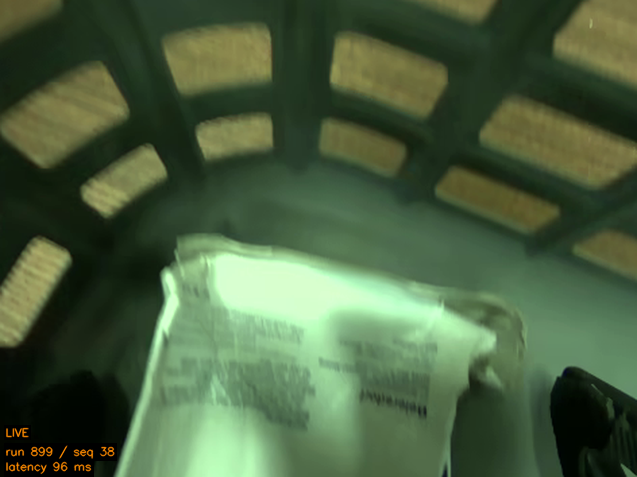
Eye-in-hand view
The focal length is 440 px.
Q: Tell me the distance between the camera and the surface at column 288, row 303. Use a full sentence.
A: By my estimate, the surface at column 288, row 303 is 97 millimeters from the camera.
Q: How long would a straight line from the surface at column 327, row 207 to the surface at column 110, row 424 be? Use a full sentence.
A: The 3D distance between the surface at column 327, row 207 and the surface at column 110, row 424 comes to 73 millimeters.
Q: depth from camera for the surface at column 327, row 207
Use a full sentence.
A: The range from the camera to the surface at column 327, row 207 is 116 millimeters.
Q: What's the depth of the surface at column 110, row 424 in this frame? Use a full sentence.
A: Along the camera's viewing axis, the surface at column 110, row 424 is 101 millimeters out.
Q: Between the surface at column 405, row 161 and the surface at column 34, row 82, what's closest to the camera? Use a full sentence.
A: The nearer to the camera, of the surface at column 405, row 161 and the surface at column 34, row 82, is the surface at column 34, row 82.
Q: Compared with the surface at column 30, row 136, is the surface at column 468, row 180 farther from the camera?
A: Yep.
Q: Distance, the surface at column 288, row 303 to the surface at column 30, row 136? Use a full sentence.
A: Measured in 3D, the distance from the surface at column 288, row 303 to the surface at column 30, row 136 is 56 millimeters.
